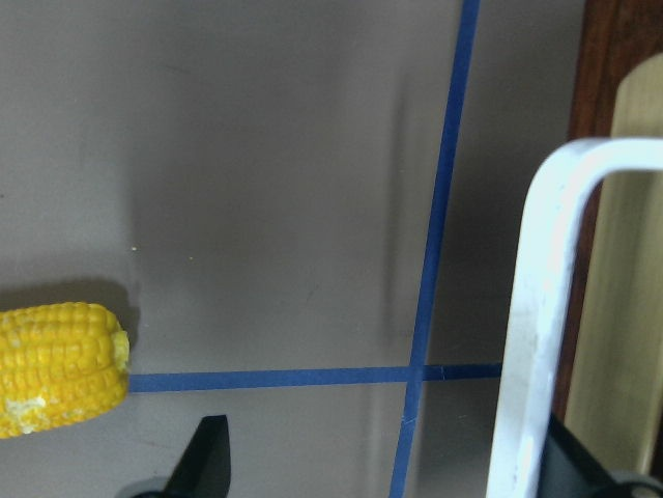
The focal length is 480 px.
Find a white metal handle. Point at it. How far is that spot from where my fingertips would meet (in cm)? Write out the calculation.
Where the fingertips would meet: at (371, 423), depth ≈ 16.0 cm
White metal handle: at (539, 312), depth ≈ 12.0 cm
Forward = object depth − fingertip depth = 12.0 − 16.0 = -4.0 cm
Right of the fingertips ≈ 3.9 cm
Down from the fingertips ≈ -4.2 cm
Straight-line distance = √(forward² + right² + down²) = √((-4.0)² + 3.9² + (-4.2)²) = 7.0 cm
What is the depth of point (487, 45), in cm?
26.3
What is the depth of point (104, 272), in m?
0.233
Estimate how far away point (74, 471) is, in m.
0.250
